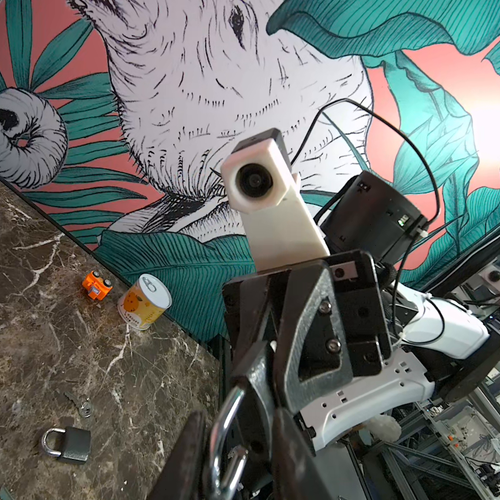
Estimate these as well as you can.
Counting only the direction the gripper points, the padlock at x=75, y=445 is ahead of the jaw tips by 14.3 cm.
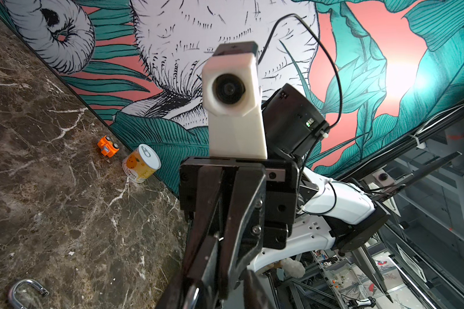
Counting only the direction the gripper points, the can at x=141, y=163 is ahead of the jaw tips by 38.1 cm.
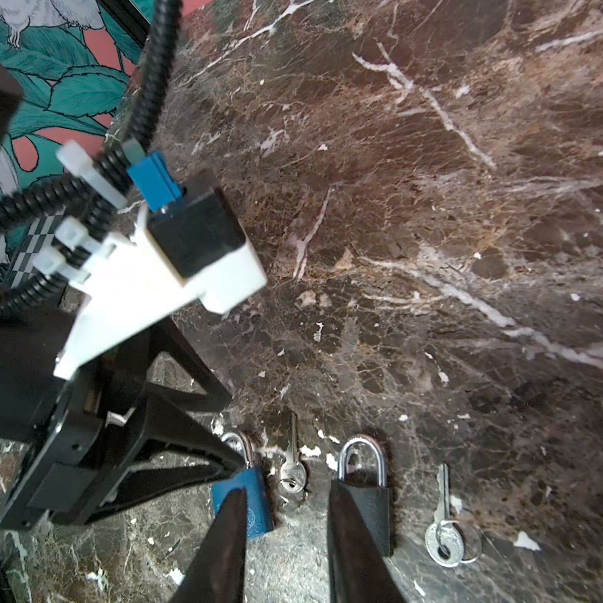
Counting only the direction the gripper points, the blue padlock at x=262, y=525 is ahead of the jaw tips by 6.2 cm.
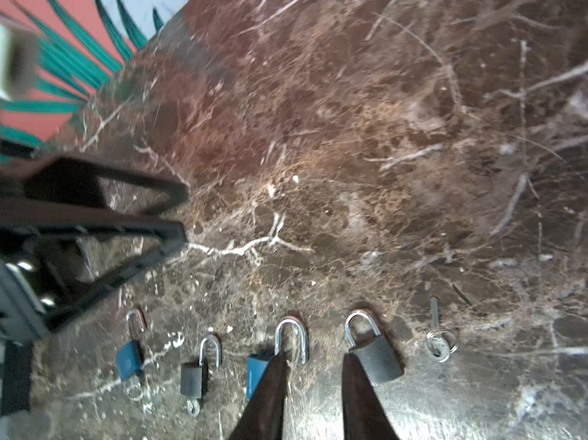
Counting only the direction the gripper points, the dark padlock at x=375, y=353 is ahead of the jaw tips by 6.3 cm.
